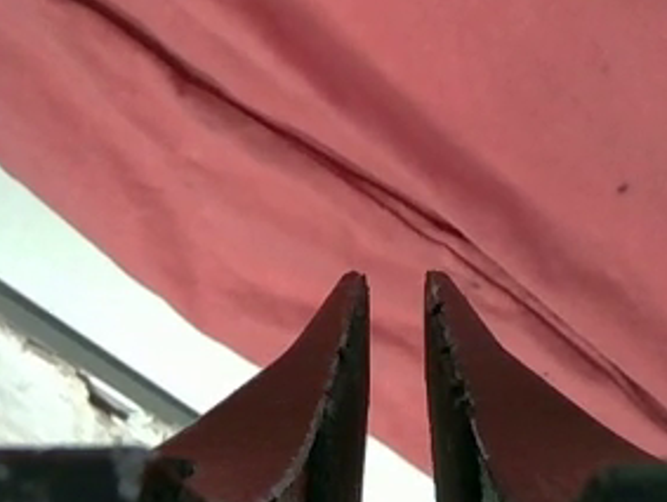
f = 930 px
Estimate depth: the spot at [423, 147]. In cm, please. 24.5 centimetres
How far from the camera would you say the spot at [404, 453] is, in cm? 32.5 centimetres
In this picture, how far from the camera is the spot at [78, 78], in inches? 11.4 inches
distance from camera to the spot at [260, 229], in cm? 29.2 centimetres
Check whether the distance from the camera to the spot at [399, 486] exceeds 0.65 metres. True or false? false
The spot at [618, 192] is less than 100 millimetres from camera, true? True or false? false
